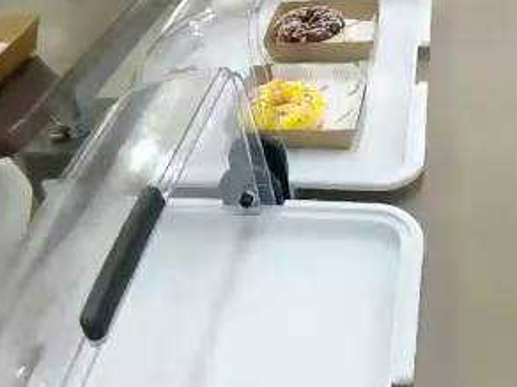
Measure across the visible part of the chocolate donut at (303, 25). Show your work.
Real size ≈ 8.6 cm
Edges: (277, 28), (344, 20)
Apparent size = √((344 − 277)² + (28 − 20)²) = 67 px
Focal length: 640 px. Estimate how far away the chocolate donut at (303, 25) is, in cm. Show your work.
Distance = focal length × real size ÷ apparent size = 640 × 8.6 ÷ 67 = 82.1 cm
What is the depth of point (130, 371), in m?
0.485
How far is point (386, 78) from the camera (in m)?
0.738
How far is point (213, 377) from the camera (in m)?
0.478
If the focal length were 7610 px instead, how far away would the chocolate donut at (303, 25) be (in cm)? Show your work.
Distance = focal length × real size ÷ apparent size = 7610 × 8.6 ÷ 67 = 976.8 cm
